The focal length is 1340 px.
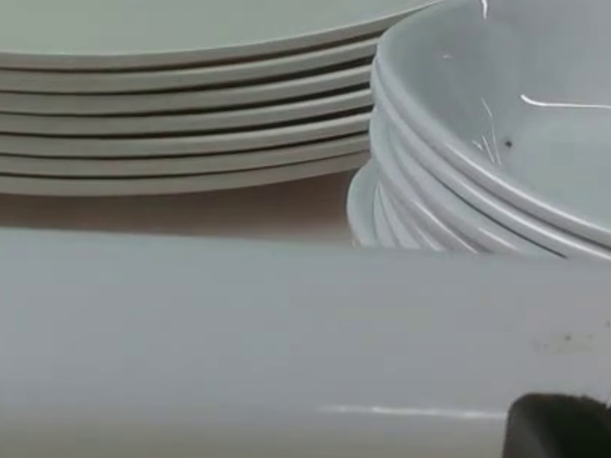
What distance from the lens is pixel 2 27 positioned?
0.416 m

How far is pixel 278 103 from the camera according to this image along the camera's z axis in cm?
38.2

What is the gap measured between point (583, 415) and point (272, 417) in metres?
0.035

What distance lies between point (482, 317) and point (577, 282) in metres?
0.013

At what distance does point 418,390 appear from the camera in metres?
0.142

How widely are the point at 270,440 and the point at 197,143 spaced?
0.795 feet

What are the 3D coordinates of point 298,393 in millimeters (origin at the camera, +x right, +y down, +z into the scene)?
(-1, 17, 140)

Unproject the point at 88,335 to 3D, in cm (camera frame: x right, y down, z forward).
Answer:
(-2.3, 1.2, 14.2)

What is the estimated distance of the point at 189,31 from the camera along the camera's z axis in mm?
428

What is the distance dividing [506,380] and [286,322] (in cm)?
2.3

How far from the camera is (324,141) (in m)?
0.392

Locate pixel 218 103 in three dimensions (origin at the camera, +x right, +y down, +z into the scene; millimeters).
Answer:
(-24, -35, 372)

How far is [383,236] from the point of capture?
1.069ft

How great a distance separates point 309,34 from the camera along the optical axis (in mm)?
373

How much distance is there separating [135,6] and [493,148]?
145 mm

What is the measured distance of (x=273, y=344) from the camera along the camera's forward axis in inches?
5.66

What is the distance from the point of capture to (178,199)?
1.332ft

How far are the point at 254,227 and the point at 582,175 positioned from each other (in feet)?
0.326
